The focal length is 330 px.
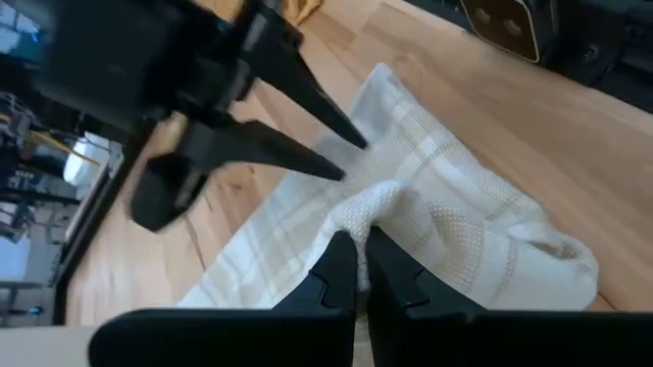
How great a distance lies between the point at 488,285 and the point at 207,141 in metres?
0.152

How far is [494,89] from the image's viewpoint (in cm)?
18.0

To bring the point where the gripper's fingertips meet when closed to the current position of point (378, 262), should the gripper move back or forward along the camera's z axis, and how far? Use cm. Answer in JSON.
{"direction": "back", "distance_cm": 3.0}

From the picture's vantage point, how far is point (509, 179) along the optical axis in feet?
0.536

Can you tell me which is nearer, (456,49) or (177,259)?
(456,49)

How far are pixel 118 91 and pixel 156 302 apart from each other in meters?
0.339

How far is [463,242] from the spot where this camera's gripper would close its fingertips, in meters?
0.048

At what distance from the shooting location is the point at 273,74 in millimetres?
169

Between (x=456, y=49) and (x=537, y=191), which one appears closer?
(x=537, y=191)

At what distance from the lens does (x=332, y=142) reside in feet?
0.800

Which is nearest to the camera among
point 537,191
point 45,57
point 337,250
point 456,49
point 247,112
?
point 337,250

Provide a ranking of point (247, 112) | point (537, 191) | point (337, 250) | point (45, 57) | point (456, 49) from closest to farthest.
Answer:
point (337, 250) → point (45, 57) → point (537, 191) → point (456, 49) → point (247, 112)

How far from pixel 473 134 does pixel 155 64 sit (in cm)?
15.8

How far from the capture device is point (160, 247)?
41.9 cm

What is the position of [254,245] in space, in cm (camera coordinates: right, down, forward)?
(-5.9, 4.6, 26.0)

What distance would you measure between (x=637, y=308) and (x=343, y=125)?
0.147 metres

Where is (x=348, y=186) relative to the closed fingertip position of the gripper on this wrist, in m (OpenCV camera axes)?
(0.002, -0.020, 0.105)

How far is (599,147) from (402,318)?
13.8cm

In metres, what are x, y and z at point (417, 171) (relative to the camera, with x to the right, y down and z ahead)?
(0.049, -0.008, 0.183)

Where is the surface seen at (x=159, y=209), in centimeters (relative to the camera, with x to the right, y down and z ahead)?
(-10.0, 1.3, 19.3)

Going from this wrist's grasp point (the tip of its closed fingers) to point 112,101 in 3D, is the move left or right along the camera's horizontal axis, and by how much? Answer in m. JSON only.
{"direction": "left", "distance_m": 0.092}

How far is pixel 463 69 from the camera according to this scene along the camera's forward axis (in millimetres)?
196

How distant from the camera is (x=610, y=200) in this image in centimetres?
13.5

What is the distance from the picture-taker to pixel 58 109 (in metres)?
0.440

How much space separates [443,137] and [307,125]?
129 millimetres

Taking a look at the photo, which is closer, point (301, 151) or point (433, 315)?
point (433, 315)

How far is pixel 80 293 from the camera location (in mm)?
602
